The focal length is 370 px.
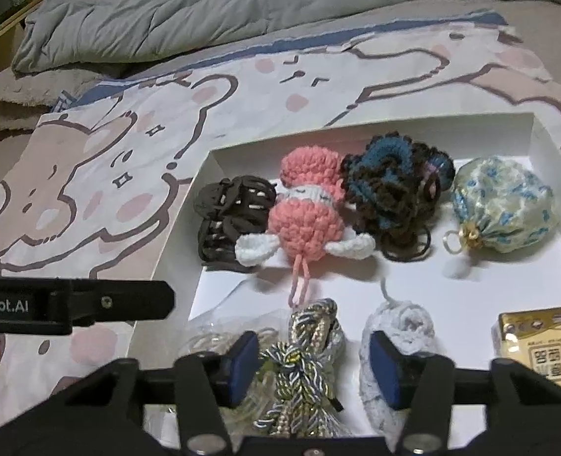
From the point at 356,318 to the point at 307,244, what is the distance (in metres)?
0.06

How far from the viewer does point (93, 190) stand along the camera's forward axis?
1.599ft

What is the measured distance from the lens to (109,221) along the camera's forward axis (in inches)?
16.53

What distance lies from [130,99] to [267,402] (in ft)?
2.04

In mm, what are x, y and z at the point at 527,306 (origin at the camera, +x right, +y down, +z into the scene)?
(168, 52, 206)

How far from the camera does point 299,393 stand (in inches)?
7.22

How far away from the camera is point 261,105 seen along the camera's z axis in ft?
1.58

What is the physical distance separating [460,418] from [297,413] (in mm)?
94

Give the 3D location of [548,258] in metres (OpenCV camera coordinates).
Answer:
(0.198, 0.021, 0.221)

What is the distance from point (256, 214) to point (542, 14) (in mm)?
674

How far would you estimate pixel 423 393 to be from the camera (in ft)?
0.23

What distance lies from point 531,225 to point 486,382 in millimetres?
189

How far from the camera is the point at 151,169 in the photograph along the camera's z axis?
0.46 m

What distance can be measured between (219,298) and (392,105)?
284 mm

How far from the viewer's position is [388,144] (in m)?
0.27

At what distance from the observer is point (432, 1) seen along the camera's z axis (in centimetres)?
59.9

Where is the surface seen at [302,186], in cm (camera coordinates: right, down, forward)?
(1.7, -3.2, 28.5)

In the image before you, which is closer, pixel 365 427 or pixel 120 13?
pixel 365 427

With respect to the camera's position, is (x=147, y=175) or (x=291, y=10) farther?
(x=291, y=10)

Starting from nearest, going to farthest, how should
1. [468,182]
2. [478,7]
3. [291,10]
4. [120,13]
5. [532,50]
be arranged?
[468,182], [532,50], [478,7], [291,10], [120,13]

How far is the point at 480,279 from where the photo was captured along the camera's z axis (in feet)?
0.76

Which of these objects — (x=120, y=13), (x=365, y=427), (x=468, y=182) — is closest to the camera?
(x=365, y=427)
